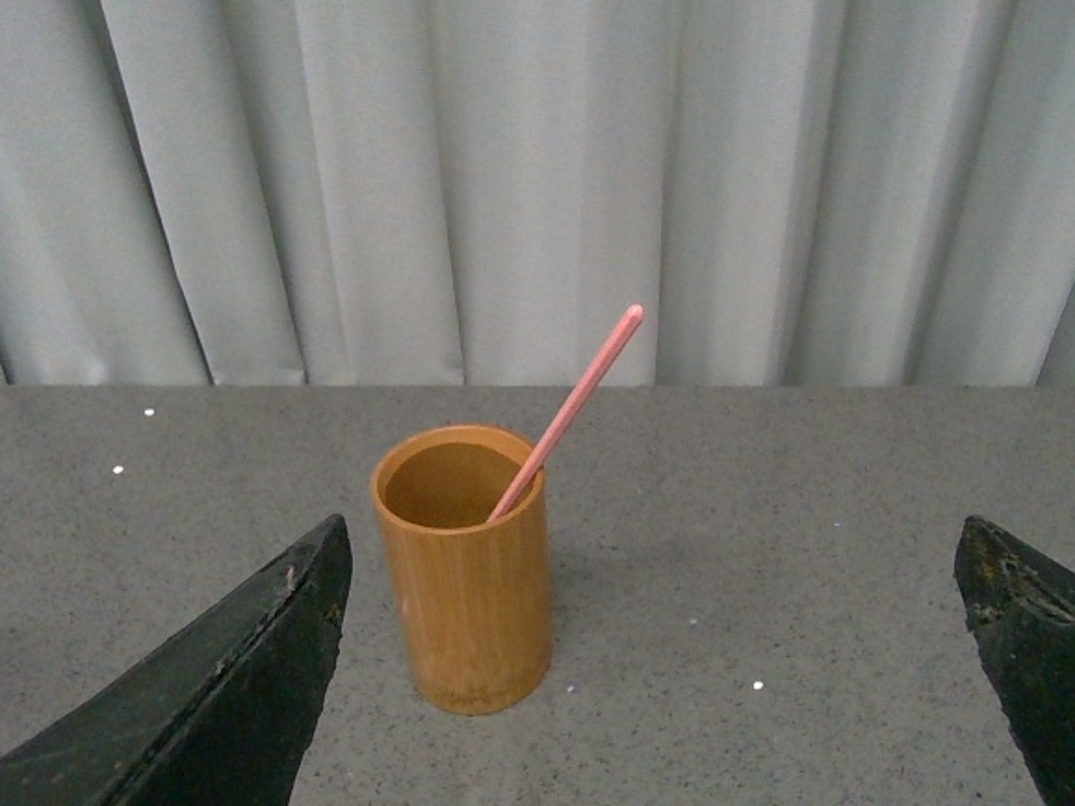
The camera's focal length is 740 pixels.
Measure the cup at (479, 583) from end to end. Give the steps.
Real size ≈ 14.6 cm
Edges: (446, 428), (506, 706)
Apparent size = √((506 − 446)² + (706 − 428)²) = 284 px
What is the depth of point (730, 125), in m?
0.561
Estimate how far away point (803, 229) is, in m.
0.608
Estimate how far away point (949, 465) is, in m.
0.561
